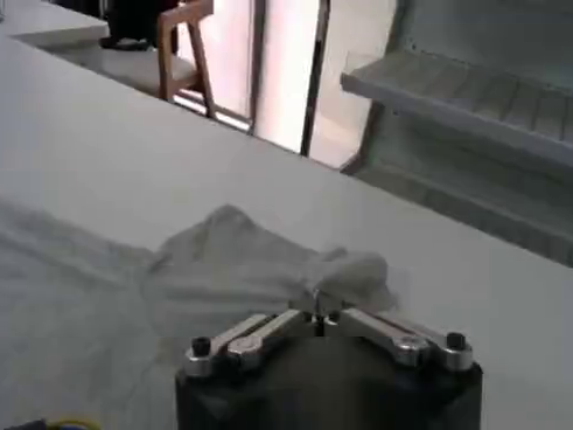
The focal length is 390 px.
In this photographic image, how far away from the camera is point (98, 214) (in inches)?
12.18

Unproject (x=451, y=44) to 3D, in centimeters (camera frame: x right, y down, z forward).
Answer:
(46.8, -48.1, 107.8)

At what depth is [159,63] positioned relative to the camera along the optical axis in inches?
53.13

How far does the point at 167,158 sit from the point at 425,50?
39.11 inches

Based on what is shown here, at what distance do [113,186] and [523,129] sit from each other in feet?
2.426

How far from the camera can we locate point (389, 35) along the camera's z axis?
3.767 ft

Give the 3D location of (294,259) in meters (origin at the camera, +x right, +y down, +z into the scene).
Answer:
(0.006, 0.033, 0.286)

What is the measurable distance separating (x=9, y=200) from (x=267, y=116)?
1633 mm

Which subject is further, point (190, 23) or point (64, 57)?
point (190, 23)

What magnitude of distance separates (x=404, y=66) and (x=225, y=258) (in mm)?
902

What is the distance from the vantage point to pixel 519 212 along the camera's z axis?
1.135 meters

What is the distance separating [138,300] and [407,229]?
22.0cm

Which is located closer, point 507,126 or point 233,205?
point 233,205

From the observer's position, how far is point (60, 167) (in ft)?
1.171

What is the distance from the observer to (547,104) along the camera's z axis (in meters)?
0.864

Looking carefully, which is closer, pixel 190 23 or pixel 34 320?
pixel 34 320

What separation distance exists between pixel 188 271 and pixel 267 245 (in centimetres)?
6.2

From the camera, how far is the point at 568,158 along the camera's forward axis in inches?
27.29

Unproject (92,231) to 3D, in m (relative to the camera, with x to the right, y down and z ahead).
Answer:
(-0.143, 0.013, 0.292)

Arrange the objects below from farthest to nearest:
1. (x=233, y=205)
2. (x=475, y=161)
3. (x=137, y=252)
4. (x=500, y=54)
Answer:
1. (x=475, y=161)
2. (x=500, y=54)
3. (x=233, y=205)
4. (x=137, y=252)

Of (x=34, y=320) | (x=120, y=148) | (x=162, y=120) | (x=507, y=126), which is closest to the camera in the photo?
(x=34, y=320)

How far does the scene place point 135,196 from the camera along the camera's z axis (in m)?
0.331

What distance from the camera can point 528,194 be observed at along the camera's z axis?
3.619ft
